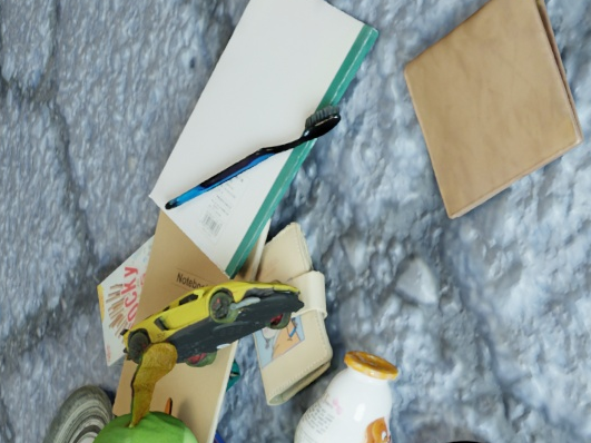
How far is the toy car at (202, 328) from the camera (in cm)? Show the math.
Edges: (125, 358), (295, 287)
Real size across the view ≈ 13.4 cm
Apparent size = sqrt((295 - 125)^2 + (358 - 287)^2) = 184 px
Focal length ≈ 1020 px
Distance from the camera = focal length * real size / apparent size = 1020 * 13.4 / 184 = 74.3 cm
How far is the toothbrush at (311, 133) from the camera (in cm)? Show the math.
Edges: (168, 209), (339, 106)
Real size across the view ≈ 14.9 cm
Apparent size = sqrt((339 - 168)^2 + (209 - 106)^2) = 200 px
Distance from the camera = focal length * real size / apparent size = 1020 * 14.9 / 200 = 76.0 cm
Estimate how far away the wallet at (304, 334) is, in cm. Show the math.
Edges: (281, 230), (297, 393)
Real size across the view ≈ 12.1 cm
Apparent size = sqrt((297 - 281)^2 + (393 - 230)^2) = 164 px
Distance from the camera = focal length * real size / apparent size = 1020 * 12.1 / 164 = 75.3 cm
